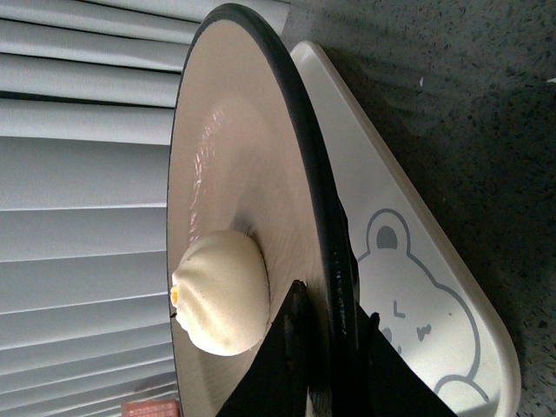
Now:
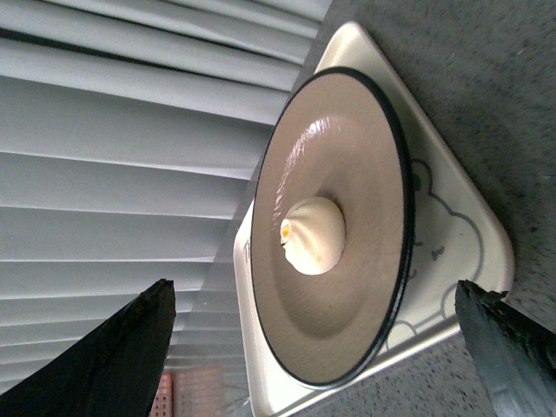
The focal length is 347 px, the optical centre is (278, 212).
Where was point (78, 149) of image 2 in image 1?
[32, 200]
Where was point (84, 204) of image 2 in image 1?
[52, 252]
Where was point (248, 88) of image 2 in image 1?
hidden
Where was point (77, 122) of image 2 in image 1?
[26, 170]
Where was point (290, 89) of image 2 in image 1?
hidden
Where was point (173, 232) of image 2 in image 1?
[156, 264]
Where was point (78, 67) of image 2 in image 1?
[12, 115]
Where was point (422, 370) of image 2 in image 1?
out of view
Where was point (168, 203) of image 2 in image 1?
[144, 239]
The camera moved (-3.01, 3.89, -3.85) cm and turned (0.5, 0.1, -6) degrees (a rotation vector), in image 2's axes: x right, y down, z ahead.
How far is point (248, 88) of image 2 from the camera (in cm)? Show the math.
Match in image 1: hidden, so can't triangulate
Depth by eye ≈ 42.0 cm
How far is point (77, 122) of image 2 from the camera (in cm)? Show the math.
Match in image 1: (26, 170)
Lens distortion: small
With the camera's turn undone = (26, 170) rotated by (-0.5, -0.1, 6) degrees = (31, 147)
Disparity in x = 31 - 77 = -46 px
Pixels from centre = 31 - 278 = -247 px
Depth = (focal length · move right - pixels from centre · move ahead) / disparity = (347 · (-3.01) - (-247) · (-3.85)) / (-46) = (-1044.47 - 950.95) / (-46) = -1995.42 / (-46) = 43.4 cm
